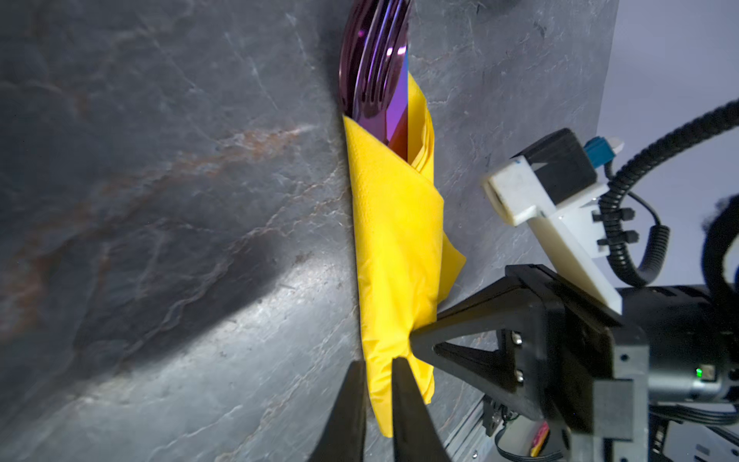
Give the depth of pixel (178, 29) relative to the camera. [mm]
approximately 80 millimeters
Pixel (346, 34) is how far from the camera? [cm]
approximately 10.9 centimeters
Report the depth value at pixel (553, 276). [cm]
approximately 16.9 centimeters
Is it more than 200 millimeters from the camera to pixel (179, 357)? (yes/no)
no
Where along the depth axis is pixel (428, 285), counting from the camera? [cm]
approximately 16.4 centimeters
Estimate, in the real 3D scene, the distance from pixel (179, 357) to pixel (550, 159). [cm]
approximately 18.6 centimeters
